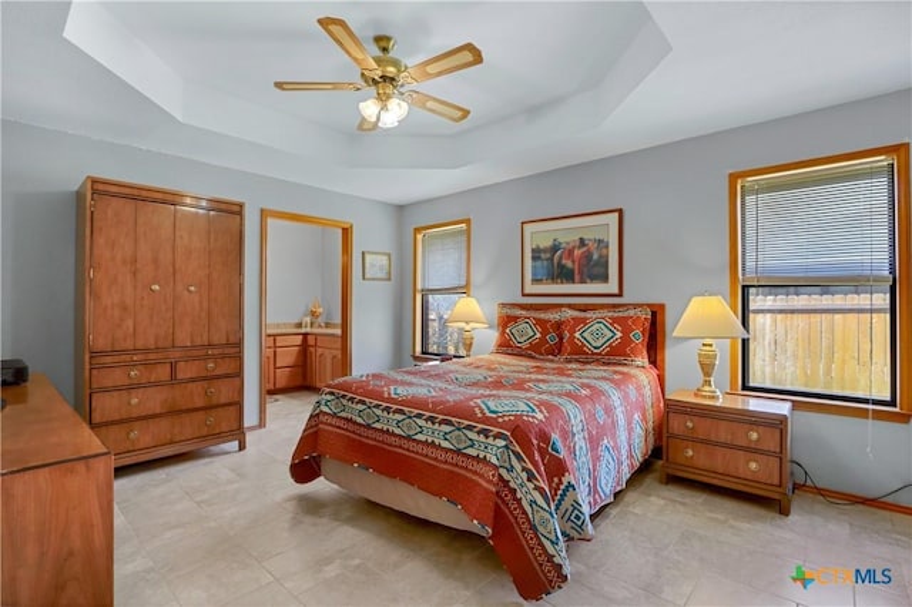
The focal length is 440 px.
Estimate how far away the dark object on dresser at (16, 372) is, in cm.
236.7
